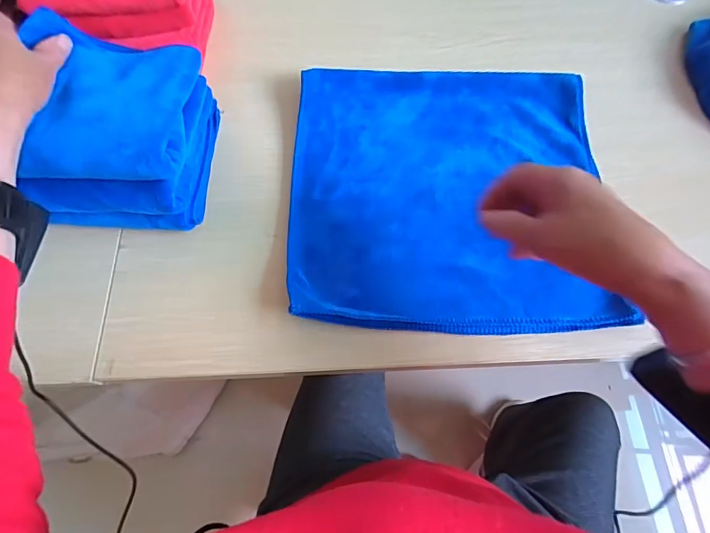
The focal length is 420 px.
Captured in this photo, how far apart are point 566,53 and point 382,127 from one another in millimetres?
279

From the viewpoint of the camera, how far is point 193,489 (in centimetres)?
105.7

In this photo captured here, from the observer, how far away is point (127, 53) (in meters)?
0.403

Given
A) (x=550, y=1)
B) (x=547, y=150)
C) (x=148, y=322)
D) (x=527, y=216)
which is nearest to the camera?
(x=527, y=216)

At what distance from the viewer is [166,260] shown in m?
0.445

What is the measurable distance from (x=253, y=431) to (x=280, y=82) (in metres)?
0.894

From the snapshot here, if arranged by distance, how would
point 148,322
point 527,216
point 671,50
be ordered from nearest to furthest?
point 527,216 → point 148,322 → point 671,50

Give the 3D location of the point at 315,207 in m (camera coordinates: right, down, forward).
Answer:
(-0.041, -0.062, 0.436)

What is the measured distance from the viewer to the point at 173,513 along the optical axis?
1034 millimetres

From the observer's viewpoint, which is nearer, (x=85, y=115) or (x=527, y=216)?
(x=527, y=216)

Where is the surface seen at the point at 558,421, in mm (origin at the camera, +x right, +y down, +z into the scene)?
(294, 225, 606)

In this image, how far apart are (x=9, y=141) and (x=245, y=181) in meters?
0.218

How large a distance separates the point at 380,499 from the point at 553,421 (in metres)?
0.490

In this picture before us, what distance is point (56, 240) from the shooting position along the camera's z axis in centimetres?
48.6

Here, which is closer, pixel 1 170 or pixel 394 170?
pixel 1 170

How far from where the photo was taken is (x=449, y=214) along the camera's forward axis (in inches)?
17.07

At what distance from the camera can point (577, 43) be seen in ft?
1.835

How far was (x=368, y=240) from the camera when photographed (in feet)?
1.391

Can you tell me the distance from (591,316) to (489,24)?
427 millimetres

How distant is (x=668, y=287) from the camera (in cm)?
21.9

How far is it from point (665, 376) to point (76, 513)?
114.5 cm

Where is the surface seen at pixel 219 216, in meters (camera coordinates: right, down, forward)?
(-0.153, -0.056, 0.470)
